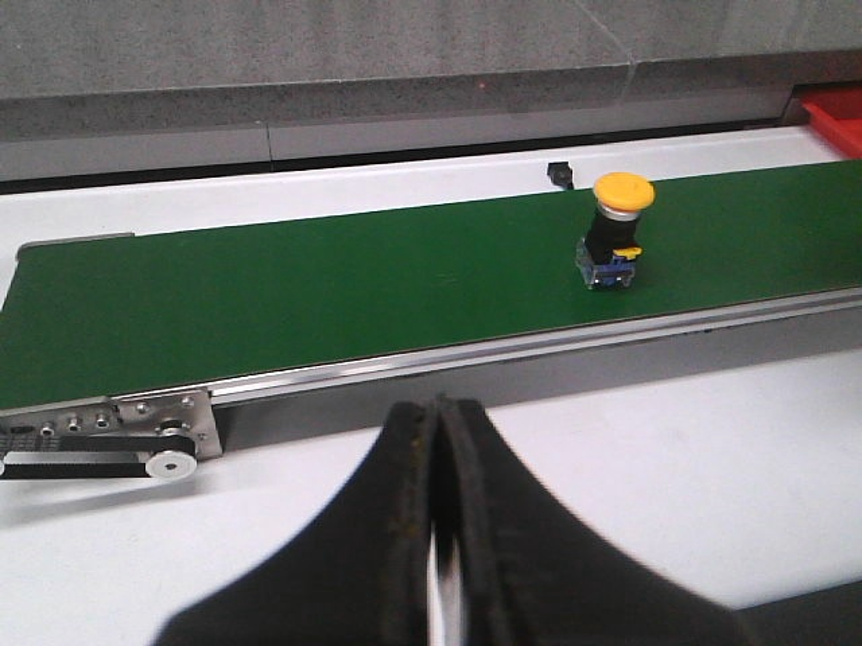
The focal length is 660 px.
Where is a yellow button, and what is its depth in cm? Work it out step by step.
Position in the image: (626, 191)
Endpoints: (594, 191), (653, 191)
Span in pixels = 653 - 594 = 59 px
Actual span ≈ 3.6 cm
Distance = focal length · actual span / span in pixels = 660 · 3.6 / 59 = 40.3 cm
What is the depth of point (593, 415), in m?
0.464
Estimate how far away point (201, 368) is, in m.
0.396
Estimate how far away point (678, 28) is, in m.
0.739
